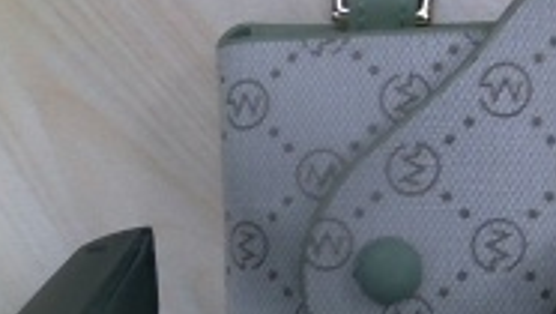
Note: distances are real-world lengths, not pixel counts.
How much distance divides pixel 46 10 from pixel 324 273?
0.281 ft

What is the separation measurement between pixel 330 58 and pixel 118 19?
53 mm

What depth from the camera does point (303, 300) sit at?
0.103 m

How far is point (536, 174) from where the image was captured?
0.328 feet

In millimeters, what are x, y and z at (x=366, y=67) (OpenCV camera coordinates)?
(15, -15, 110)

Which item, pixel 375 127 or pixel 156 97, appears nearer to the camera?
pixel 375 127

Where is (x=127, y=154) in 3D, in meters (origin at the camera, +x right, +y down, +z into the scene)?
(-0.032, 0.000, 0.139)

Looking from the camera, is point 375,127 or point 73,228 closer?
point 375,127

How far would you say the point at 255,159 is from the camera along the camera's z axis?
0.370 ft

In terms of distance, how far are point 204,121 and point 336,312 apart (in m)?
0.053

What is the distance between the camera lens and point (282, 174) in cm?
11.0

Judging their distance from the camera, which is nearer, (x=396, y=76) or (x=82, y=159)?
(x=396, y=76)

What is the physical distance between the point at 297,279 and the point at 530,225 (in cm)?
3.9

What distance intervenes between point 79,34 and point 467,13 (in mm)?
80

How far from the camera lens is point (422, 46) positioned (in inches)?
4.25

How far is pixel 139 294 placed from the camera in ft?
0.289

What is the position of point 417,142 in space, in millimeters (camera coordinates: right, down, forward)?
(22, -2, 101)

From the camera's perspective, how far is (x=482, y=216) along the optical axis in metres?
0.100

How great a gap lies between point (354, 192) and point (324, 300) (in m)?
0.018

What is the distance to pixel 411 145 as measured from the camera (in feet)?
0.332

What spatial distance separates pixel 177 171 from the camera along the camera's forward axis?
0.137m
